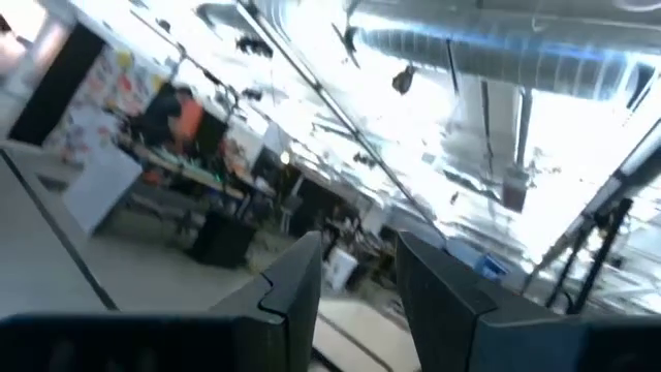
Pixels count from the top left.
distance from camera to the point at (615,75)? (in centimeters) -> 208.9 cm
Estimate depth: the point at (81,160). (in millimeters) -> 4376 mm
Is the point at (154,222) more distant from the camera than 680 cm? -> no
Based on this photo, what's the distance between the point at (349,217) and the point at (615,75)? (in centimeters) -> 366.5 cm
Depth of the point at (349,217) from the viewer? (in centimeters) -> 521.6 cm
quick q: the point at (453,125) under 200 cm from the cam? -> no
